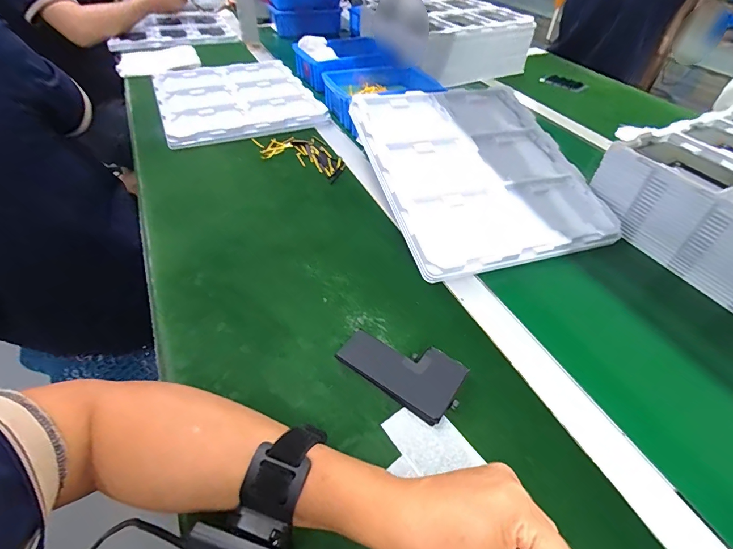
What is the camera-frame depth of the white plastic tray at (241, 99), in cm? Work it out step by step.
Opposite edges: (163, 128), (324, 104)
Actual span parallel to the image plane ≈ 32.7 cm
Apparent span = √((324 − 163)² + (128 − 104)²) = 163 px
Focal length ≈ 390 px
Distance from the camera = focal length × actual span ÷ apparent span = 390 × 32.7 ÷ 163 = 78.2 cm
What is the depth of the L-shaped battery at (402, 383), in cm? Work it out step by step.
Opposite edges: (352, 334), (451, 405)
Actual span parallel to the image plane ≈ 11.3 cm
Apparent span = √((451 − 352)² + (405 − 334)²) = 122 px
Distance from the camera = focal length × actual span ÷ apparent span = 390 × 11.3 ÷ 122 = 36.1 cm
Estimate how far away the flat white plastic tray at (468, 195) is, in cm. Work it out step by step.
Opposite edges: (352, 100), (619, 238)
Actual span parallel to the image plane ≈ 42.9 cm
Apparent span = √((619 − 352)² + (238 − 100)²) = 301 px
Distance from the camera = focal length × actual span ÷ apparent span = 390 × 42.9 ÷ 301 = 55.6 cm
